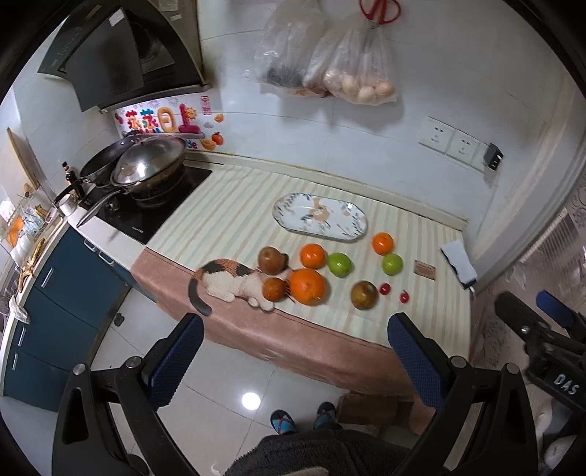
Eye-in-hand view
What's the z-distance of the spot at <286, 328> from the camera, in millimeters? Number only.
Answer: 468
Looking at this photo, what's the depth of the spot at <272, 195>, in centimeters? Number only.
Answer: 72.5
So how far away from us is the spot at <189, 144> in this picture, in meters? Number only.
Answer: 0.834
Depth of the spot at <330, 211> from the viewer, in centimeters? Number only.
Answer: 67.2
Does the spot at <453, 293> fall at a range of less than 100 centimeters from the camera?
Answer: Yes
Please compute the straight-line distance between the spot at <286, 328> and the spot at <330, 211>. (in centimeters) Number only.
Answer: 37.3
